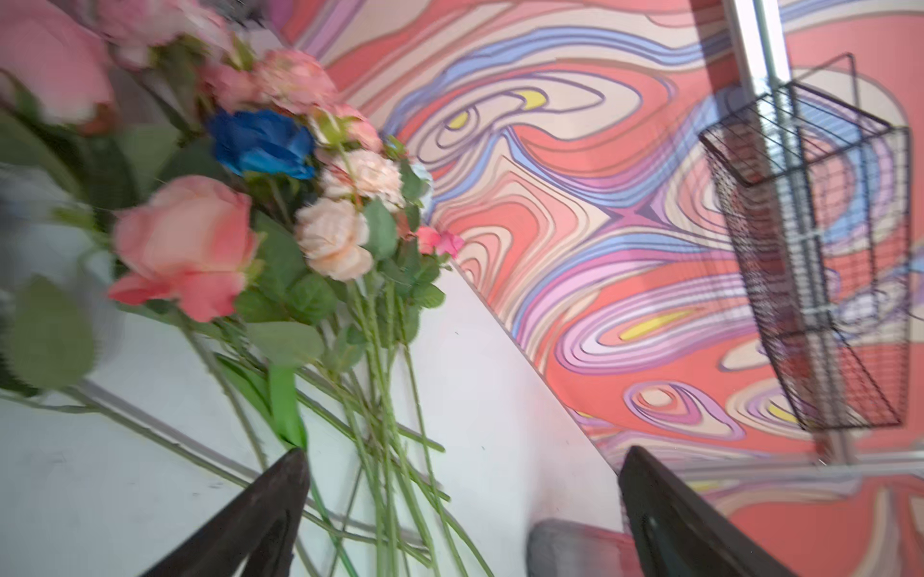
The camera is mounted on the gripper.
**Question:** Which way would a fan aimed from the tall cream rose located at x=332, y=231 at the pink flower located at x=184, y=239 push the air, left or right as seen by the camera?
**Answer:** left

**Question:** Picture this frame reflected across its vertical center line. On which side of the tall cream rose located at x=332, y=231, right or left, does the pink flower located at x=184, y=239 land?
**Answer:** right

